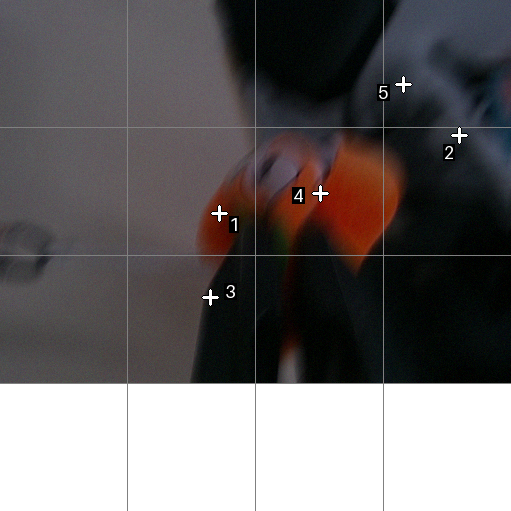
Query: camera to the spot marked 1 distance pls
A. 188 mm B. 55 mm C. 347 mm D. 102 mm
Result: D
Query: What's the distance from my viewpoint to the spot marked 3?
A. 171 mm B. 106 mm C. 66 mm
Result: C
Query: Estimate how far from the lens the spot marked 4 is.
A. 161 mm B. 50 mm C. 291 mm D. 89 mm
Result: D
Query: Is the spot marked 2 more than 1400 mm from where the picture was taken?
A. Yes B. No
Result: B
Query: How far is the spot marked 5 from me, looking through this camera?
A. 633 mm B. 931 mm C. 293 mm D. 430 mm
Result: B
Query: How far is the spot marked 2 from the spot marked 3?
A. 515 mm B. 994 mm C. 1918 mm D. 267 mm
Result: B
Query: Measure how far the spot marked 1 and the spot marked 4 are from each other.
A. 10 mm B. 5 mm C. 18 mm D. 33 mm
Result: D
